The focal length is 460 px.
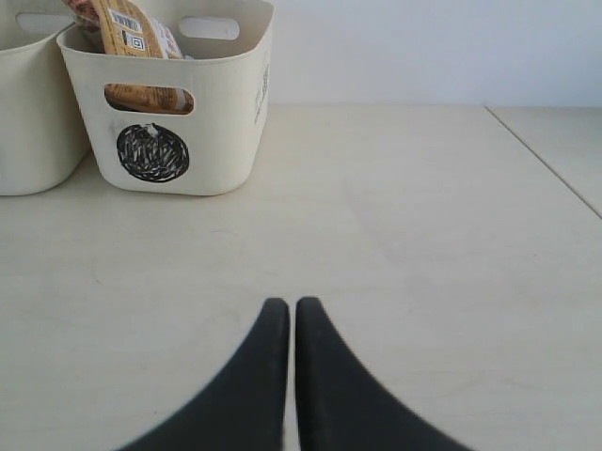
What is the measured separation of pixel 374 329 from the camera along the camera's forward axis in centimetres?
34.3

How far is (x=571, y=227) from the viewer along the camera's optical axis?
17.90 inches

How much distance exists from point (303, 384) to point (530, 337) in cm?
31.2

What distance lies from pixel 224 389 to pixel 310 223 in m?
0.37

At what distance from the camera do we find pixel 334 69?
641mm

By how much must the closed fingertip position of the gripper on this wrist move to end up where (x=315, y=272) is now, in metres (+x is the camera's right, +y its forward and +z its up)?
(0.014, 0.269, -0.024)

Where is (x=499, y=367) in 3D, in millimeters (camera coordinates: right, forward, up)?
(137, 321, -111)

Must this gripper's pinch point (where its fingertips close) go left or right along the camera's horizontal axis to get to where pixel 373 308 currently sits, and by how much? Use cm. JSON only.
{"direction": "right", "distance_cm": 5.8}

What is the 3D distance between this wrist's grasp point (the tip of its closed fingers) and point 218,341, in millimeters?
225

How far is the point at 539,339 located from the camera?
1.123 ft

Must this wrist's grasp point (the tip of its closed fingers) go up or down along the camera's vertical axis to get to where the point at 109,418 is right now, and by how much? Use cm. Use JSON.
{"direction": "down", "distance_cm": 9.6}

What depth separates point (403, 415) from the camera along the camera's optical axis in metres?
0.07

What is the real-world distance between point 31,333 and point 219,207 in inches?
7.51

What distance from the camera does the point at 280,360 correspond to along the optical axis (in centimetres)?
8.6

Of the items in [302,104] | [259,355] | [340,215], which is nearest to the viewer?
[259,355]

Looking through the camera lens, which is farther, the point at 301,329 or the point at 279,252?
the point at 279,252

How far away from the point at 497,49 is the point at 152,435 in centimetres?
69.0

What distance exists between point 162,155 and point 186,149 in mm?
25

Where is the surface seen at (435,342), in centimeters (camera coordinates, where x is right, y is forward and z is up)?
(9.8, 33.6, -9.8)

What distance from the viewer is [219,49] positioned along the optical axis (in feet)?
1.96

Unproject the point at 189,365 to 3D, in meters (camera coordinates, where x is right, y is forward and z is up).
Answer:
(-0.074, 0.312, -0.107)

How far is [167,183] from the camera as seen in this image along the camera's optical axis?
45.7 cm

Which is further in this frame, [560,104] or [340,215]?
[560,104]

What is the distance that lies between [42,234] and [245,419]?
0.41 m

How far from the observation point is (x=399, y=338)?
0.34 meters

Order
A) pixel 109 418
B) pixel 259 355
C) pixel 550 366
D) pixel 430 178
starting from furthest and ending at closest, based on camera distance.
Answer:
1. pixel 430 178
2. pixel 550 366
3. pixel 109 418
4. pixel 259 355

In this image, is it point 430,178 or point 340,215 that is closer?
point 340,215
